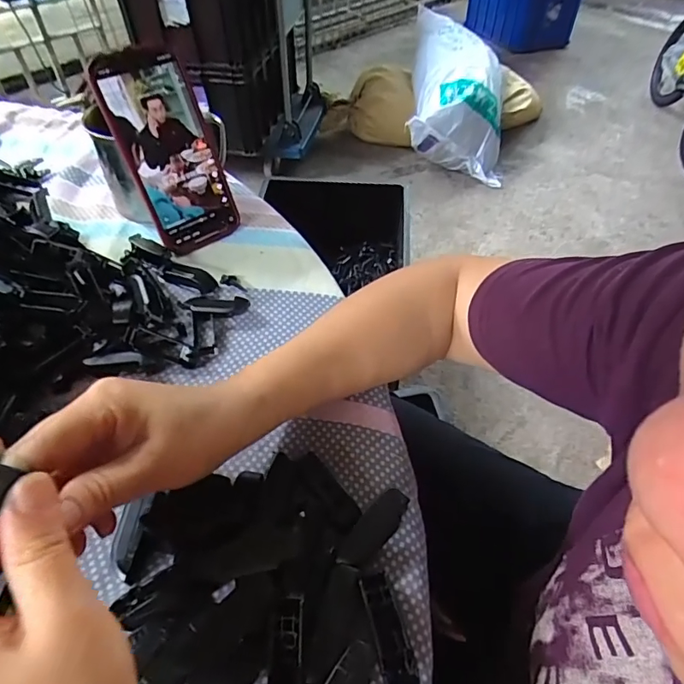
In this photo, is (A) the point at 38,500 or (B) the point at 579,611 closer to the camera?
(A) the point at 38,500

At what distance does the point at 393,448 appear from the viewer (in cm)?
33.0

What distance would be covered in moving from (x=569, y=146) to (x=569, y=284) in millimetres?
2415

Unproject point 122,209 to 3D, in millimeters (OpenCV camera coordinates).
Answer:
(-217, -132, 489)

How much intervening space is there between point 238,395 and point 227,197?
0.876 feet

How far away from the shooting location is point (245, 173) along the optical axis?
201.8cm

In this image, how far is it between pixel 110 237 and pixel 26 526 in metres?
0.359

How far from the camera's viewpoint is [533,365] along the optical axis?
323 millimetres

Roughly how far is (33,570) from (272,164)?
6.658 ft

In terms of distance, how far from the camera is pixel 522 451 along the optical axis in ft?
4.066

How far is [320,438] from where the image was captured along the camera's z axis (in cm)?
33.3

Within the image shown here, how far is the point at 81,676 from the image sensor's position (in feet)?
0.504

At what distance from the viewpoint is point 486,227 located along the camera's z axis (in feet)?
6.024

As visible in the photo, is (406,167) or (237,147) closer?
(237,147)

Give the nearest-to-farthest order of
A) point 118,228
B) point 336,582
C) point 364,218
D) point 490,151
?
point 336,582 < point 118,228 < point 364,218 < point 490,151

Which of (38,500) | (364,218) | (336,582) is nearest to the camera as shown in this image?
(38,500)

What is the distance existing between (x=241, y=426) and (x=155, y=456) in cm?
4.8

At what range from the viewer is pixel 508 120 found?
2259 millimetres

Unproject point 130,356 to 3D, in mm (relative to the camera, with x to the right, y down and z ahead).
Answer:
(-153, 11, 356)

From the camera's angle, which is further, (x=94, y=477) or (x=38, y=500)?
(x=94, y=477)

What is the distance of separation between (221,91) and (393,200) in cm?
79.9

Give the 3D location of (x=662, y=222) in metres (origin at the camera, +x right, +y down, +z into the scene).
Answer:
(1.246, -0.464, 1.923)

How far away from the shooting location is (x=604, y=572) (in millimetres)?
264
